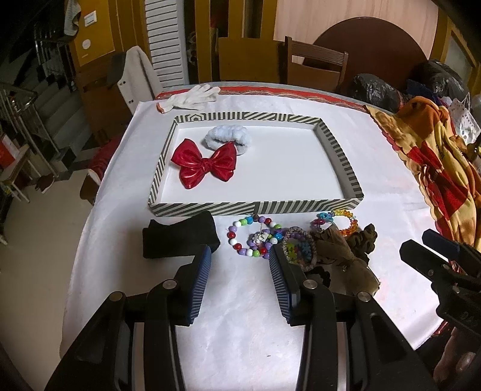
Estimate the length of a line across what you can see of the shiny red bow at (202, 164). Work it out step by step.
Physical size ~ 10.2 cm
Edges: (173, 162), (235, 167)
Size in the image = sqrt((235 - 173)**2 + (167 - 162)**2) = 62 px
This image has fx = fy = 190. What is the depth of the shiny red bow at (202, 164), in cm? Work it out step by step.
Distance = focal length * physical size / size in the image = 190 * 10.2 / 62 = 31.3 cm
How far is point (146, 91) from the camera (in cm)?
74.2
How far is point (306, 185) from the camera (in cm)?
30.1
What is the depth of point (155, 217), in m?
0.26
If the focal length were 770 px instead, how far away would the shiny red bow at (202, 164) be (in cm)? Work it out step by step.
Distance = focal length * physical size / size in the image = 770 * 10.2 / 62 = 126.7 cm
